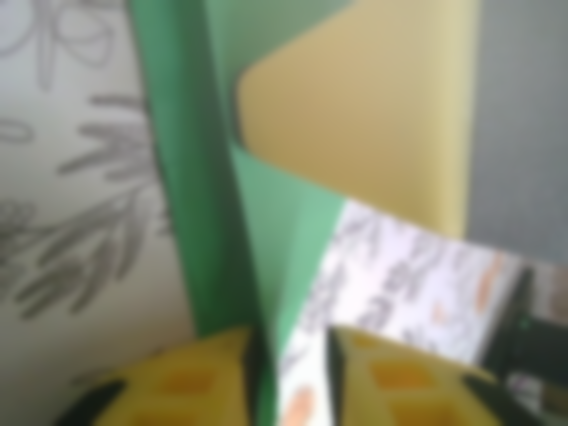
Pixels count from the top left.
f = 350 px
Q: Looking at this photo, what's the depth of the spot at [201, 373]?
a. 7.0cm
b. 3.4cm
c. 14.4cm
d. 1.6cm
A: a
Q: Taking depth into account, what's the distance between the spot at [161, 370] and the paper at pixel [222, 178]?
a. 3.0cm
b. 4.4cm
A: b
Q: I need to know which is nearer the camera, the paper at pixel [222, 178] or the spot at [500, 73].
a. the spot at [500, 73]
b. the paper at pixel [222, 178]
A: a
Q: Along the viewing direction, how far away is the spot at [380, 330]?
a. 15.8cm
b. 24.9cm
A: a
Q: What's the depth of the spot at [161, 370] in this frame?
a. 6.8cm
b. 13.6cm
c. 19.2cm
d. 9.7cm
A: a
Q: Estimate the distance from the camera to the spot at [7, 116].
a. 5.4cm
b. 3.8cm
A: a
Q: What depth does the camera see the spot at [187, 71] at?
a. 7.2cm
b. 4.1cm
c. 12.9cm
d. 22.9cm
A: a
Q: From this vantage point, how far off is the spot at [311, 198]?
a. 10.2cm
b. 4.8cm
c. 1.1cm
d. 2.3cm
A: a
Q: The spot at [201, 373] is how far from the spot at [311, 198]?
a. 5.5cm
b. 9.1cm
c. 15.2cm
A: a
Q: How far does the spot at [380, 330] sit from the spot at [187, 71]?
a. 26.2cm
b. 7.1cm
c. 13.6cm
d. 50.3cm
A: c
